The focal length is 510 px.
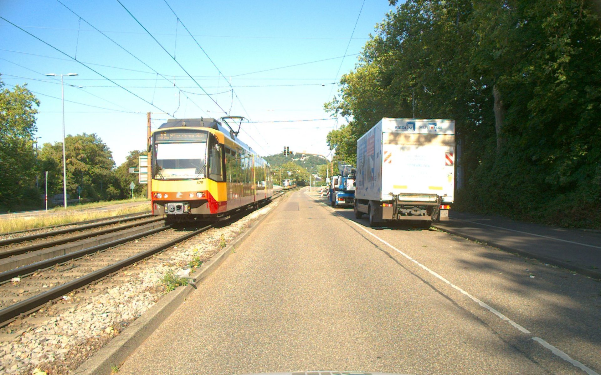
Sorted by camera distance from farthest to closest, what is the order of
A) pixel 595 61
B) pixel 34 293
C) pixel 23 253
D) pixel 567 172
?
pixel 567 172 → pixel 595 61 → pixel 23 253 → pixel 34 293

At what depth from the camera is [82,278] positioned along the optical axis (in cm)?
845

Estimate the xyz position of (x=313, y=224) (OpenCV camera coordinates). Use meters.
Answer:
(0.31, 1.52, 20.18)

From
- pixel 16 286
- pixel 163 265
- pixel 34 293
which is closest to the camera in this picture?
pixel 34 293

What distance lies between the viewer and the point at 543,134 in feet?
65.1

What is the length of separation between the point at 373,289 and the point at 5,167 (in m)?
54.0

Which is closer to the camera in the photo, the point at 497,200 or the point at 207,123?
the point at 207,123

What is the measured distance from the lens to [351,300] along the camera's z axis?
6.75 metres

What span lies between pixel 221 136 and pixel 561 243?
11.4 m

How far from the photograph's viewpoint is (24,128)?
5533 cm

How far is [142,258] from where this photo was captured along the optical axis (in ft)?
33.7

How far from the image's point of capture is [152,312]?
223 inches

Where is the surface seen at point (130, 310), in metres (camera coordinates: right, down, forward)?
(-1.95, 1.34, 5.61)

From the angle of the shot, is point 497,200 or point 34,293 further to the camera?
point 497,200

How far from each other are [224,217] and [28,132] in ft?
150

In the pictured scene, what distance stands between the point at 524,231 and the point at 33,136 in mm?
56862

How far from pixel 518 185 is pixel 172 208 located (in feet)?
45.3

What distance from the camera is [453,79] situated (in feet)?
92.6

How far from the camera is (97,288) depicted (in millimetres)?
7516

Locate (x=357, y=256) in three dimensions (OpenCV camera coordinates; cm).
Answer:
(115, 151, 1115)

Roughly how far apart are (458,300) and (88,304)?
482cm

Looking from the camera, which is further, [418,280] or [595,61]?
[595,61]

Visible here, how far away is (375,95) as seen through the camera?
47.6 m
